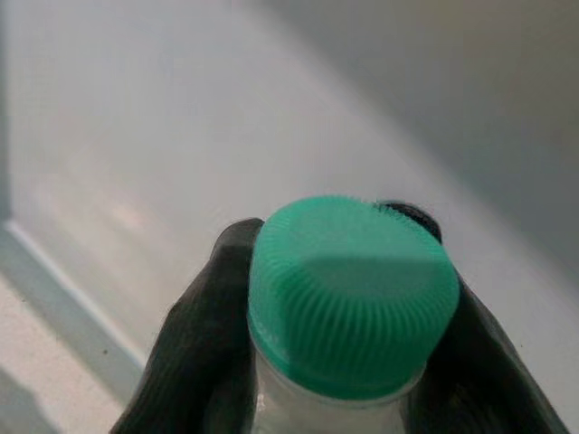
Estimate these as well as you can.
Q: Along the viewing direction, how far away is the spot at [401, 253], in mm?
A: about 63 mm
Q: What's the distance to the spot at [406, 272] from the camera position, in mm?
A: about 61 mm
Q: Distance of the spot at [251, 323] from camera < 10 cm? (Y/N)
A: Y
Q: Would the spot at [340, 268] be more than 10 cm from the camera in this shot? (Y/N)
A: N
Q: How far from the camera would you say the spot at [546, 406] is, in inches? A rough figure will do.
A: about 2 in
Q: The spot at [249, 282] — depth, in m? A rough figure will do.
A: about 0.06 m
